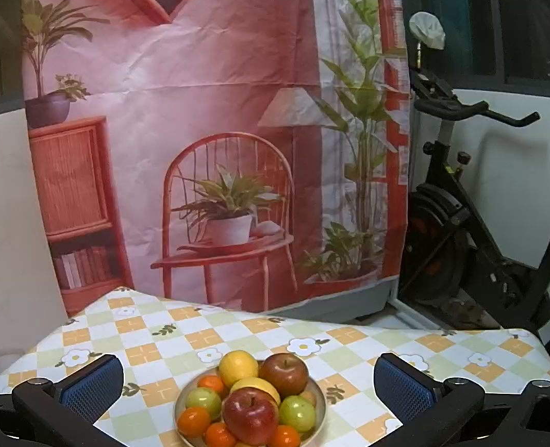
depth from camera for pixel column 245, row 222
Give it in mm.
1166 mm.
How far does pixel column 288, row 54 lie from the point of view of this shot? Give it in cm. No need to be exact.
109 cm.
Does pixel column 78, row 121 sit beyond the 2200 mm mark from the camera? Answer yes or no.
No.
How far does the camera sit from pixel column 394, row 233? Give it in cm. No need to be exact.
144 cm.
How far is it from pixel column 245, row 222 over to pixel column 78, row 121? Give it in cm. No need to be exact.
57 cm.
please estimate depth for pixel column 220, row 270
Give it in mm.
1165 mm.
